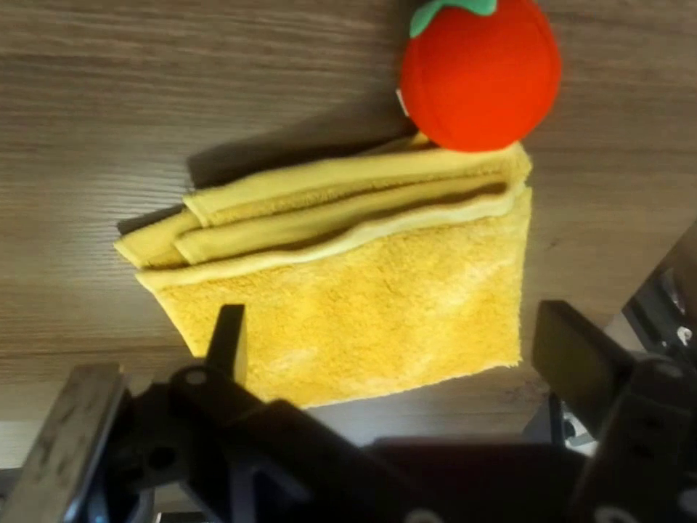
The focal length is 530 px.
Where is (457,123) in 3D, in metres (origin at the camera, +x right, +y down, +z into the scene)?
(0.036, -0.046, 0.180)

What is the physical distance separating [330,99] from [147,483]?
156 millimetres

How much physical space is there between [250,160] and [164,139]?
0.036 meters

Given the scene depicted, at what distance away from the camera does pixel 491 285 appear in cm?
27.1

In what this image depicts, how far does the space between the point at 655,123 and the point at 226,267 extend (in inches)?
7.69

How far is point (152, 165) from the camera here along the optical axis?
21.8 cm

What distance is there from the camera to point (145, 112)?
0.200 meters

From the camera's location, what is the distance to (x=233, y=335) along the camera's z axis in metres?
0.133

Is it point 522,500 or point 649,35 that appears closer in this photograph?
point 522,500

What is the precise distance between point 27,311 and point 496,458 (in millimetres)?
266

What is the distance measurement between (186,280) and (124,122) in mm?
78

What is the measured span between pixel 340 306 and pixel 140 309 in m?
0.109

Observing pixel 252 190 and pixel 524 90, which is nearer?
pixel 524 90

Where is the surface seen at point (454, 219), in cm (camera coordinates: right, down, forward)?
(4.5, -1.8, 23.1)

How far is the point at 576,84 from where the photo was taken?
8.55 inches

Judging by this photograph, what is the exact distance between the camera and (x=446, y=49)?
0.551ft

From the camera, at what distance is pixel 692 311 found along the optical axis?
4.086ft

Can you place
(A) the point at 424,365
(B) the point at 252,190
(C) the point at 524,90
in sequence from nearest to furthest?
(C) the point at 524,90
(B) the point at 252,190
(A) the point at 424,365

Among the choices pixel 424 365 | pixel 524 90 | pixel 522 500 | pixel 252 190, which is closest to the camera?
pixel 522 500

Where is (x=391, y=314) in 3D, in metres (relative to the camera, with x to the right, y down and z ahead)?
(0.022, 0.028, 0.280)

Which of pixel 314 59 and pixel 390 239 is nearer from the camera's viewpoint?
pixel 314 59

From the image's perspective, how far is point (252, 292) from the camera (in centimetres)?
25.7

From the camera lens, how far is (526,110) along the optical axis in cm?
17.7
